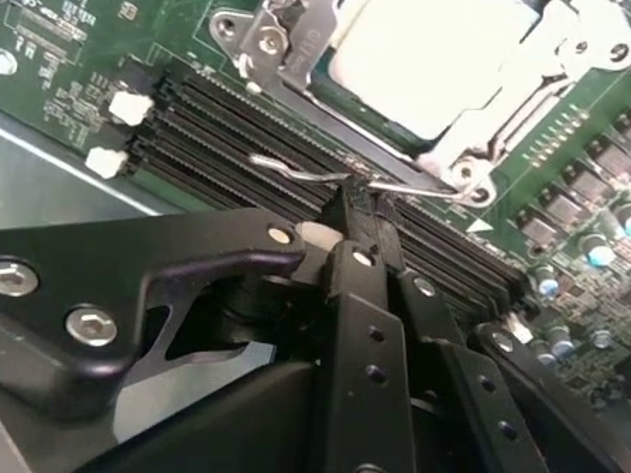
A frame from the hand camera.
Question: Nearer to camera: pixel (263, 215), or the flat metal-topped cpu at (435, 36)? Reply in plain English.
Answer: Comparing pixel (263, 215) and the flat metal-topped cpu at (435, 36), the smaller distance from the camera belongs to pixel (263, 215).

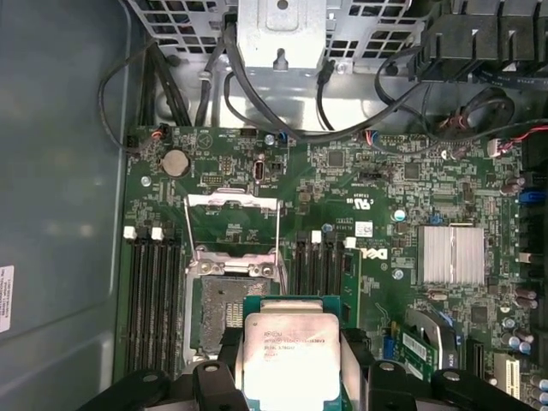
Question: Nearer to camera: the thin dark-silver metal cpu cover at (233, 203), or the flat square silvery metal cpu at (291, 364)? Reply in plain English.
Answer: Comparing the thin dark-silver metal cpu cover at (233, 203) and the flat square silvery metal cpu at (291, 364), the smaller distance from the camera belongs to the flat square silvery metal cpu.

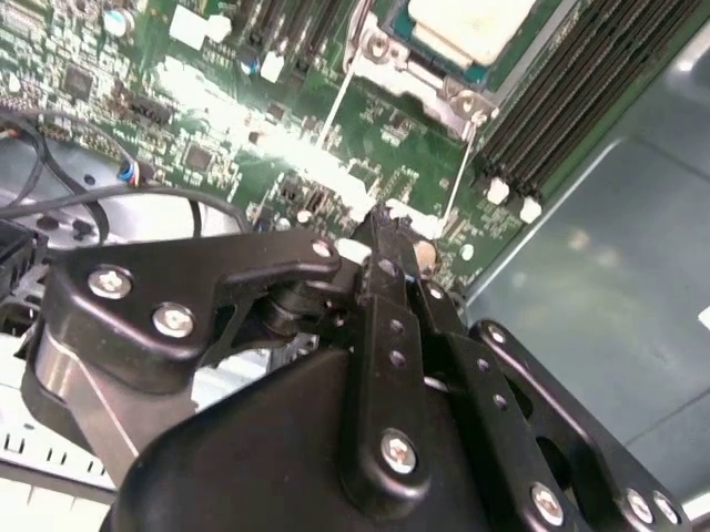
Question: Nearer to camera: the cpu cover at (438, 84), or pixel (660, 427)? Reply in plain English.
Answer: Comparing the cpu cover at (438, 84) and pixel (660, 427), the smaller distance from the camera belongs to pixel (660, 427).

